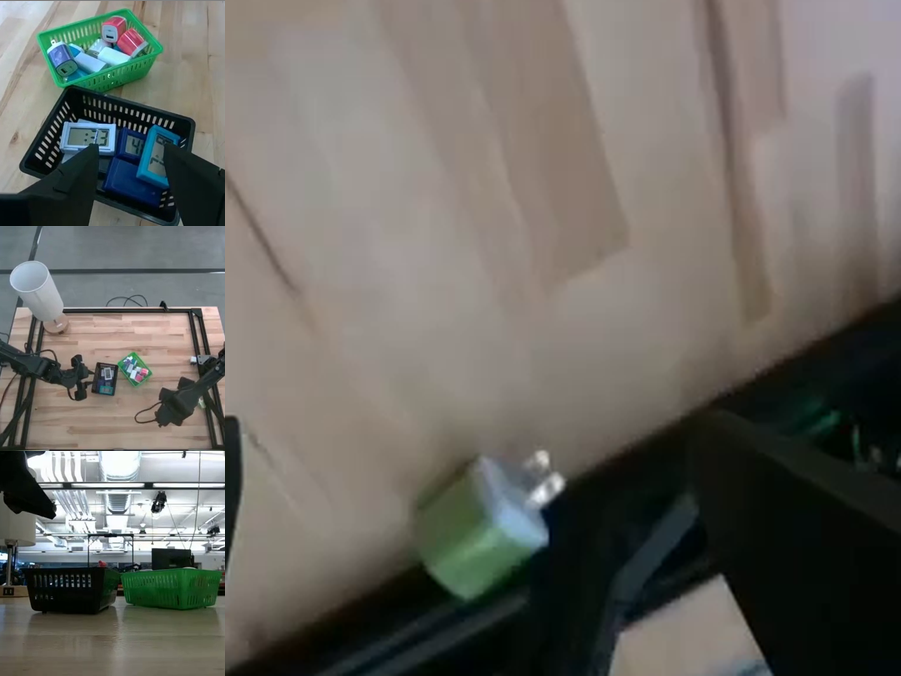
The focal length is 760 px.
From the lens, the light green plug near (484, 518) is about 244 mm away.
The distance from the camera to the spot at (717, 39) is 219 mm.
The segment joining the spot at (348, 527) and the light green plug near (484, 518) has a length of 49 mm.
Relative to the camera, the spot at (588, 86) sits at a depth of 209 mm.
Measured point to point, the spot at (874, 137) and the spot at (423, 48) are 155 mm apart.
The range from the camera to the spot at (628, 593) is 264 mm.
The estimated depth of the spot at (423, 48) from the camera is 183 mm.
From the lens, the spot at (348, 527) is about 253 mm away.
